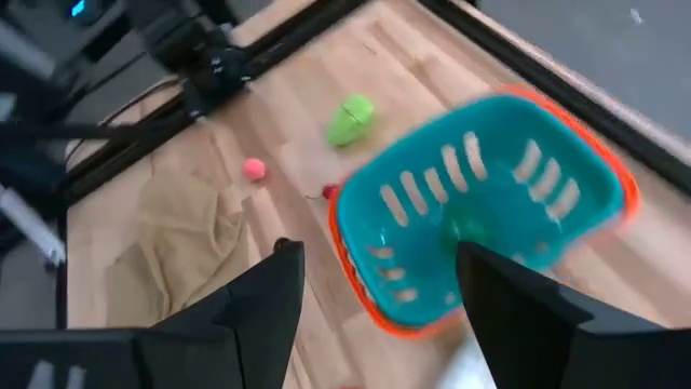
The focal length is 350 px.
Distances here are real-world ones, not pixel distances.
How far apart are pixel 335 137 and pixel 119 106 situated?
0.55 meters

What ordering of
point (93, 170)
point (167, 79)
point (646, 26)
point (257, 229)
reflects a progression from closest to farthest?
point (257, 229) < point (93, 170) < point (167, 79) < point (646, 26)

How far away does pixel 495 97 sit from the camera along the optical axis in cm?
33.3

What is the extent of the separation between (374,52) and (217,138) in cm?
29.4

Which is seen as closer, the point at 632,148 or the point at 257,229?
the point at 632,148

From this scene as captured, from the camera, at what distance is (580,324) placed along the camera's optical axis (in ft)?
0.19

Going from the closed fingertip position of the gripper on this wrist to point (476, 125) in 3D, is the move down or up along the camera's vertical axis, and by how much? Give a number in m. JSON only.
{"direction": "up", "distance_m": 0.089}

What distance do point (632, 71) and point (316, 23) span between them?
1.30 meters

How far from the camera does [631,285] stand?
1.023ft

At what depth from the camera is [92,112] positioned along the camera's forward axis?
0.76 metres

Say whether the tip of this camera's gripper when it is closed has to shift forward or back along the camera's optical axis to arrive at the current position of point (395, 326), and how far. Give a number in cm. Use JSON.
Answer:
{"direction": "forward", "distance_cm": 16.9}

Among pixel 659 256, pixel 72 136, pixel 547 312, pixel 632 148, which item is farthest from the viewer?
pixel 72 136

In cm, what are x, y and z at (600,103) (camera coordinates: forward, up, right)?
(38.0, 10.1, 27.2)

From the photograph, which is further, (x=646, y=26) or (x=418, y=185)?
(x=646, y=26)

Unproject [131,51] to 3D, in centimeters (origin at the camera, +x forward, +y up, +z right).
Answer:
(83.5, 34.7, -53.2)

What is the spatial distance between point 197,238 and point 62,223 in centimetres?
34.8

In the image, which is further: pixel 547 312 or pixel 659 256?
pixel 659 256

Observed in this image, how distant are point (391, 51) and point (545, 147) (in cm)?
30.3

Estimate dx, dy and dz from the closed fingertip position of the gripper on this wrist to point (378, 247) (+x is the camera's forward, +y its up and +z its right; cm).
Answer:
(28.8, -4.1, 1.9)

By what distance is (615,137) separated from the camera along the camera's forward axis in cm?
36.5

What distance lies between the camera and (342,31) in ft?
1.99

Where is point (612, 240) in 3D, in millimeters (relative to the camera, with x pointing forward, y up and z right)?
(333, -43, 250)

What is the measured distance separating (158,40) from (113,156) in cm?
25.8

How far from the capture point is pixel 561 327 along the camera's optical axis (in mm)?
60

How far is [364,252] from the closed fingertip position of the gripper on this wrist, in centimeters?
23.1

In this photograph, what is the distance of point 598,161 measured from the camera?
281 millimetres

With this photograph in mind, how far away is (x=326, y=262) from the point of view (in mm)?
421
